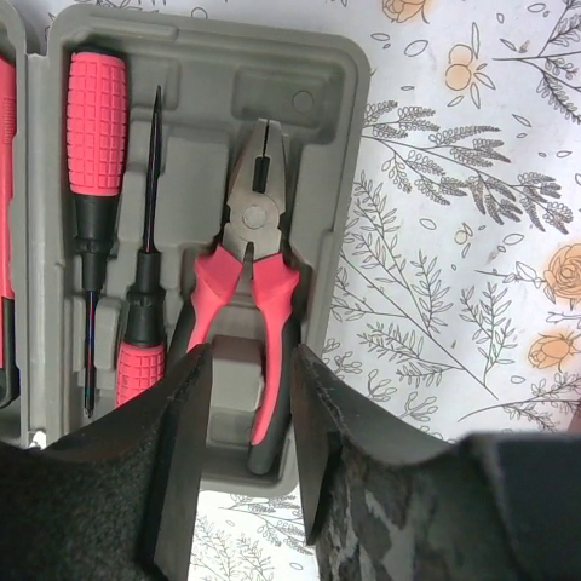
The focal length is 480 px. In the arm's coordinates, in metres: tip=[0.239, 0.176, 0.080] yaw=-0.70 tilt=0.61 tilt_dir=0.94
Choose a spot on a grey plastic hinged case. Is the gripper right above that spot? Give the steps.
Grey plastic hinged case: pixel (228, 75)
Where the gripper would land: (257, 307)
Offset right in the picture ≈ -0.013 m
Offset up in the picture ≈ 0.093 m
Picture right, in the arm's axes = (cos(yaw), sin(yaw)) = (cos(-0.70), sin(-0.70)) = (0.765, -0.644)
Picture up, in the arm's axes = (-sin(yaw), cos(yaw)) = (0.644, 0.765)
Move = offset right · picture right + offset up · picture up = -0.013 · (0.765, -0.644) + 0.093 · (0.644, 0.765) = (0.050, 0.080) m
Target = tip + move = (0.239, 0.176) + (0.050, 0.080) = (0.289, 0.256) m
Distance to move = √(0.050² + 0.080²) = 0.094 m
Lined up (within 0.02 m)? 0.094 ≥ 0.02, so no
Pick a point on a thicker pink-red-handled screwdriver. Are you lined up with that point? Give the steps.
Thicker pink-red-handled screwdriver: pixel (96, 111)
Where the gripper would land: (257, 307)
Offset right in the picture ≈ -0.061 m
Offset up in the picture ≈ 0.078 m
Picture right, in the arm's axes = (cos(yaw), sin(yaw)) = (cos(-0.70), sin(-0.70)) = (0.765, -0.644)
Picture up, in the arm's axes = (-sin(yaw), cos(yaw)) = (0.644, 0.765)
Move = offset right · picture right + offset up · picture up = -0.061 · (0.765, -0.644) + 0.078 · (0.644, 0.765) = (0.004, 0.099) m
Target = tip + move = (0.239, 0.176) + (0.004, 0.099) = (0.243, 0.275) m
Distance to move = √(0.004² + 0.099²) = 0.099 m
Lined up (within 0.02 m)? 0.099 ≥ 0.02, so no
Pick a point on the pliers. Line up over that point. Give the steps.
Pliers: pixel (257, 190)
Where the gripper would land: (257, 307)
Offset right in the picture ≈ 0.000 m
Offset up in the picture ≈ 0.048 m
Picture right, in the arm's axes = (cos(yaw), sin(yaw)) = (cos(-0.70), sin(-0.70)) = (0.765, -0.644)
Picture up, in the arm's axes = (-sin(yaw), cos(yaw)) = (0.644, 0.765)
Move = offset right · picture right + offset up · picture up = 0.000 · (0.765, -0.644) + 0.048 · (0.644, 0.765) = (0.031, 0.037) m
Target = tip + move = (0.239, 0.176) + (0.031, 0.037) = (0.270, 0.213) m
Distance to move = √(0.031² + 0.037²) = 0.048 m
Lined up already (within 0.02 m)? 0.048 ≥ 0.02, so no
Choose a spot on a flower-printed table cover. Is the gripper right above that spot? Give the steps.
Flower-printed table cover: pixel (485, 295)
Where the gripper would land: (257, 307)
Offset right in the picture ≈ 0.106 m
Offset up in the picture ≈ -0.001 m
Picture right, in the arm's axes = (cos(yaw), sin(yaw)) = (cos(-0.70), sin(-0.70)) = (0.765, -0.644)
Picture up, in the arm's axes = (-sin(yaw), cos(yaw)) = (0.644, 0.765)
Move = offset right · picture right + offset up · picture up = 0.106 · (0.765, -0.644) + (-0.001) · (0.644, 0.765) = (0.080, -0.069) m
Target = tip + move = (0.239, 0.176) + (0.080, -0.069) = (0.319, 0.107) m
Distance to move = √(0.080² + (-0.069)²) = 0.106 m
Lined up (within 0.02 m)? 0.106 ≥ 0.02, so no
